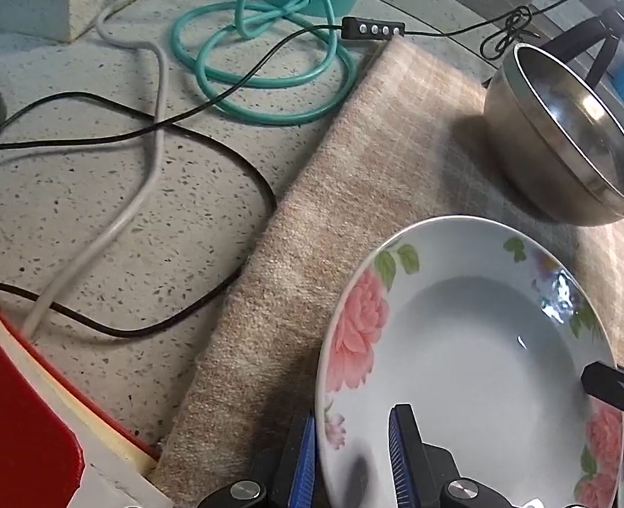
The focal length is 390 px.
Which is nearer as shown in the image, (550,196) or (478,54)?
(550,196)

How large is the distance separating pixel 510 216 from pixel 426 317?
12.0 cm

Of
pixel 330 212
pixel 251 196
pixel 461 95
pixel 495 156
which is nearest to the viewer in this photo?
pixel 330 212

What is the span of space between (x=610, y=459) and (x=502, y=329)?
0.323 feet

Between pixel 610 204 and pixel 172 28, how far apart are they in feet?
1.111

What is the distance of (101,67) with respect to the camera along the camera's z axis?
8.97 inches

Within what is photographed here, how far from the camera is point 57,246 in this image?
6.50 inches

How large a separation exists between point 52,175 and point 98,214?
0.147 feet

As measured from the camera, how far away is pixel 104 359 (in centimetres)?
15.0

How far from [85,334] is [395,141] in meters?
0.195

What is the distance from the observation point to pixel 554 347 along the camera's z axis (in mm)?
173

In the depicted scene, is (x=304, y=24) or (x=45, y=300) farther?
(x=304, y=24)

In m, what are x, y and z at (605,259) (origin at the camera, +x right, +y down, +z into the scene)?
(0.242, -0.005, 0.256)

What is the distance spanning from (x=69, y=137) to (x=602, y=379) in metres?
0.329

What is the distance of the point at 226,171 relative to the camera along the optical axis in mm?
215

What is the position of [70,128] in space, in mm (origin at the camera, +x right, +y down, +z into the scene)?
(-150, -83, 198)

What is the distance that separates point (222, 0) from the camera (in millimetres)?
304

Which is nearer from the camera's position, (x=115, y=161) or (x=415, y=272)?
(x=415, y=272)

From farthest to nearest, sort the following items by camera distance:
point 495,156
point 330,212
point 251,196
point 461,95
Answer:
point 461,95
point 495,156
point 251,196
point 330,212

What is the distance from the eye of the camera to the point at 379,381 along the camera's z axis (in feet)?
0.457

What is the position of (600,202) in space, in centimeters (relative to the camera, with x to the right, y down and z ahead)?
(16.6, -3.8, 18.1)

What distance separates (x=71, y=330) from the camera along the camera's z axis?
150 millimetres

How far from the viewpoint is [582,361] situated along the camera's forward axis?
6.55 inches
